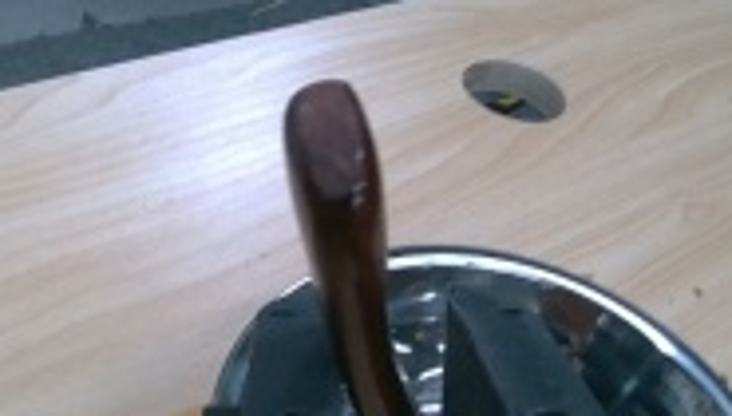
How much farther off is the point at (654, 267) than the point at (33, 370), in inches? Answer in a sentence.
Behind the point at (33, 370), at a greater camera distance, sits the point at (654, 267), by 3.8 inches.

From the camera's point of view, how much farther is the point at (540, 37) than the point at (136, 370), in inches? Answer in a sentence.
The depth of the point at (540, 37) exceeds that of the point at (136, 370) by 8.2 inches.

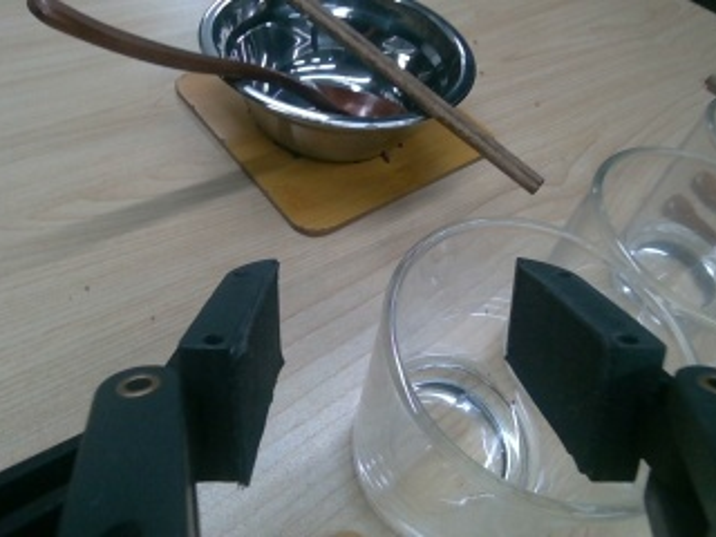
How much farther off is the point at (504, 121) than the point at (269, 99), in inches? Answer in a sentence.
Behind the point at (269, 99), at a greater camera distance, sits the point at (504, 121), by 4.2 inches.

